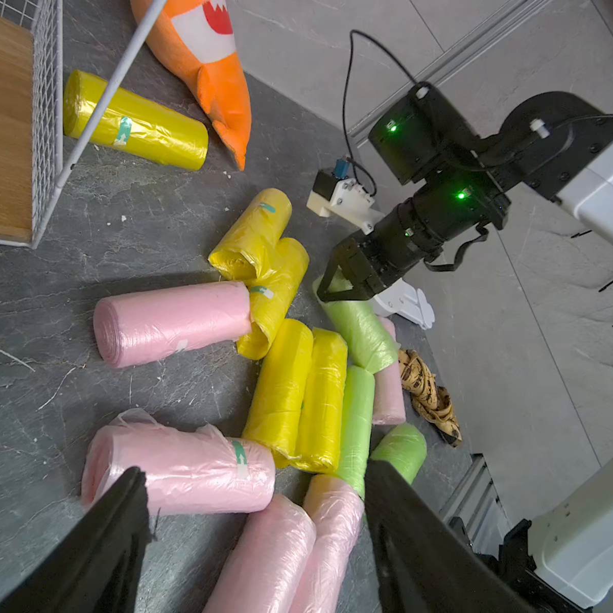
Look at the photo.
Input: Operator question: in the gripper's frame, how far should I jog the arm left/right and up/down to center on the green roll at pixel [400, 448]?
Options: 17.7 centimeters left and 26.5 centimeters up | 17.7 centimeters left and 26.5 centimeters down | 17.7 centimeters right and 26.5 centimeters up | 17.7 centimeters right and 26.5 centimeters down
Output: 17.7 centimeters right and 26.5 centimeters down
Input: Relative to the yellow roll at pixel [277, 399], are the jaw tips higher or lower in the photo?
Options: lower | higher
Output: lower
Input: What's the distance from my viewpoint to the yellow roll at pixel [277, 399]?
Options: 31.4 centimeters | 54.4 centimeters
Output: 31.4 centimeters
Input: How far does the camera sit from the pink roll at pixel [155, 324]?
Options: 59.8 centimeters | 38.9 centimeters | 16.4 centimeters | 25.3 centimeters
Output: 25.3 centimeters
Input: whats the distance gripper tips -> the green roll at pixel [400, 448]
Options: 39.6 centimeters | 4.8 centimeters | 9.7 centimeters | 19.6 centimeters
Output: 39.6 centimeters
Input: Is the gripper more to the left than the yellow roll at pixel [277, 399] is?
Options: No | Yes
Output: Yes
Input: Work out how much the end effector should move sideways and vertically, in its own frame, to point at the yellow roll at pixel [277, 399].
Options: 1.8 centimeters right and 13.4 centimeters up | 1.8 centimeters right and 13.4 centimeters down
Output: 1.8 centimeters right and 13.4 centimeters down
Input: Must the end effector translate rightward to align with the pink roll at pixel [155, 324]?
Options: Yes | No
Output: No
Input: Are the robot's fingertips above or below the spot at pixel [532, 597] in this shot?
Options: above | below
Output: above
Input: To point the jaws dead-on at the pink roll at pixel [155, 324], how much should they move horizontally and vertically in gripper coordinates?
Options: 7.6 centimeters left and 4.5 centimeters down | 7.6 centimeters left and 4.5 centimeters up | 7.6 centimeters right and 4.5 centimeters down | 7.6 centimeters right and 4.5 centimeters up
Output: 7.6 centimeters left and 4.5 centimeters down
